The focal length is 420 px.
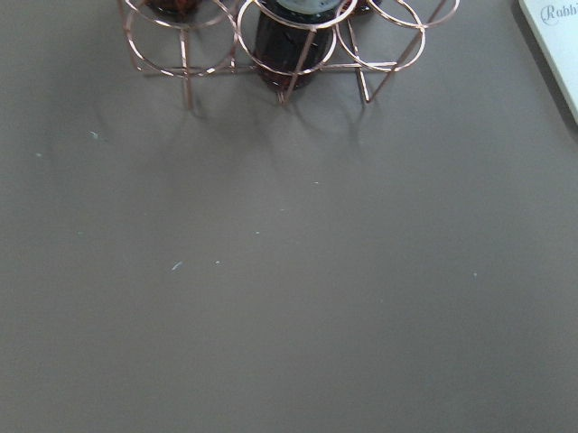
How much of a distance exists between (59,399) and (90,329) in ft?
0.173

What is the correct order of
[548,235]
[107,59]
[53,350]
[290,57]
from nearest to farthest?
[53,350] → [290,57] → [107,59] → [548,235]

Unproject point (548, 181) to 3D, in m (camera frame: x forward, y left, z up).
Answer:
(0.450, -0.278, 0.040)

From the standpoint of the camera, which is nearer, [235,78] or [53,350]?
[53,350]

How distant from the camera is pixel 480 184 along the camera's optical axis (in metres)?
0.431

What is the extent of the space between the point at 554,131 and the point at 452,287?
0.229 meters

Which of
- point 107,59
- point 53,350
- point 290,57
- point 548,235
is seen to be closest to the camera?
point 53,350

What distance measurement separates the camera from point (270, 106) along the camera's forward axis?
405mm

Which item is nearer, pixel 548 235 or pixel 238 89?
pixel 238 89

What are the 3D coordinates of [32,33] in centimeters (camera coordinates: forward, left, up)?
(37.6, 23.1, 16.7)

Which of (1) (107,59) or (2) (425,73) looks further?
(2) (425,73)

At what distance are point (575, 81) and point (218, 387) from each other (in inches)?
20.38

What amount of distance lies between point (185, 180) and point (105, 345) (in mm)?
148

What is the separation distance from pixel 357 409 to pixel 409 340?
0.076 metres

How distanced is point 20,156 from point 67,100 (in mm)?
62

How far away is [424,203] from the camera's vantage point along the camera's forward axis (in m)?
0.413

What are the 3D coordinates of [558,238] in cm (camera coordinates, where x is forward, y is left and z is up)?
(43.4, -27.9, -2.0)

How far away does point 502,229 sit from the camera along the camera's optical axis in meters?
0.423

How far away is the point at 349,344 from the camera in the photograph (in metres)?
0.364

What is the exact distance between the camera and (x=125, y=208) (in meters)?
0.353

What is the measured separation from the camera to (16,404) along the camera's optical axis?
302mm

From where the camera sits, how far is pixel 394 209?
1.327 ft

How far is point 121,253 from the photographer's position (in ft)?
1.128
